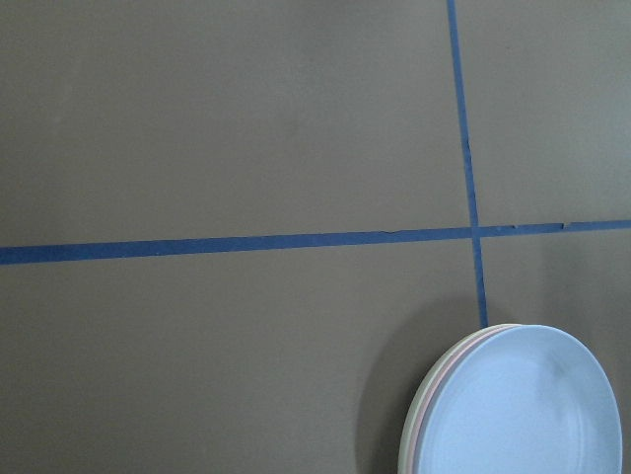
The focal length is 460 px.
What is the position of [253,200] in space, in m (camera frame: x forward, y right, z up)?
(0.331, -0.045, 0.028)

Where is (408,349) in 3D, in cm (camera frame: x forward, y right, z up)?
(38.1, 7.7, -9.2)

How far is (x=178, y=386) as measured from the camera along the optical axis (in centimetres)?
30.0

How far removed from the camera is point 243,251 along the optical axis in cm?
32.5

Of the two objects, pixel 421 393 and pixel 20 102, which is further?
pixel 421 393

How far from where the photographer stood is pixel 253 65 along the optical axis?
0.339 metres

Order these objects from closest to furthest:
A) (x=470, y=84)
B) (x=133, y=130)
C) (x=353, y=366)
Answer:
(x=133, y=130)
(x=353, y=366)
(x=470, y=84)

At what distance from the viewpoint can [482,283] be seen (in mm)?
422

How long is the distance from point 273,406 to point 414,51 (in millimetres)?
319

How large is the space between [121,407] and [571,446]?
400 millimetres

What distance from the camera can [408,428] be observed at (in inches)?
14.01

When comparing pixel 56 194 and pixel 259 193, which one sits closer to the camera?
pixel 56 194

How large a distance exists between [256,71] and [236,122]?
0.044 meters

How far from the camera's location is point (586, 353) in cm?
41.5

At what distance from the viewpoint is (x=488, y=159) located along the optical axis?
1.434 feet

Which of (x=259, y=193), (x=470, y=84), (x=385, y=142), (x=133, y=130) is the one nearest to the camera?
(x=133, y=130)

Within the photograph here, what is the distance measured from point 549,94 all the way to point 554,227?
0.465ft

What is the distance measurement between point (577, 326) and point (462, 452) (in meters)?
0.199

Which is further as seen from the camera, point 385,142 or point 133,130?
point 385,142

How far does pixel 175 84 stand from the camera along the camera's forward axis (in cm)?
31.3

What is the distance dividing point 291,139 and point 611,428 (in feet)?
1.314

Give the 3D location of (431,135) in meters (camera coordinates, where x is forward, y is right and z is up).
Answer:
(0.408, 0.103, 0.092)

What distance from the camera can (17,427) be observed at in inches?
10.25
